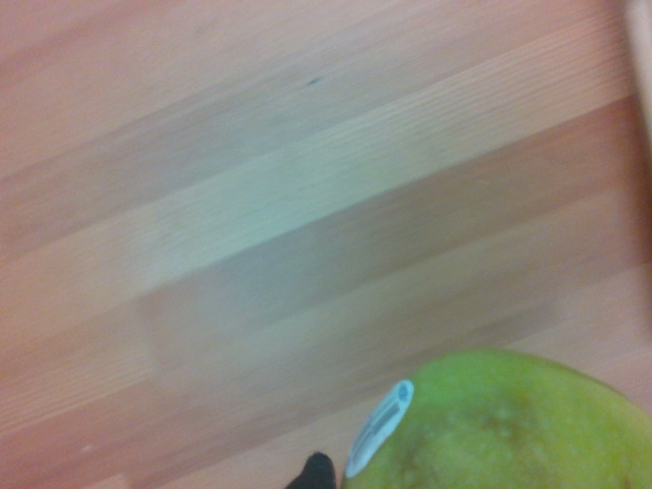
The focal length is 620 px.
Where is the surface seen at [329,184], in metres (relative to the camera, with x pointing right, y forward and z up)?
(0.002, 0.287, 0.028)

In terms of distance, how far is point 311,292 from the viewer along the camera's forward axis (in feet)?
0.96

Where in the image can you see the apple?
[509,428]

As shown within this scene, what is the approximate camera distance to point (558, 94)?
0.914 feet

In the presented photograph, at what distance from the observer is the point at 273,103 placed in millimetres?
283

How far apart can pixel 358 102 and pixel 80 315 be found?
165 millimetres

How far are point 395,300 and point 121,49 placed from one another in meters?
0.17

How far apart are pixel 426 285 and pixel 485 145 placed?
70 millimetres

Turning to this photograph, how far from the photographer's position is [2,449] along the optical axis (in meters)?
0.31

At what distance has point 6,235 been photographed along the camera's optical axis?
0.29 metres

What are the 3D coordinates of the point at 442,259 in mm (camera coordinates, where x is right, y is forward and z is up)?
(55, 289, -7)

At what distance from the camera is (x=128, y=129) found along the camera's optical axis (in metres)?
0.29

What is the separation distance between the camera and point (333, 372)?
0.30m

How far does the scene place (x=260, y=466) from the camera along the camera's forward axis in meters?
0.30

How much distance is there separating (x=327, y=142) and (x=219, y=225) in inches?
2.52
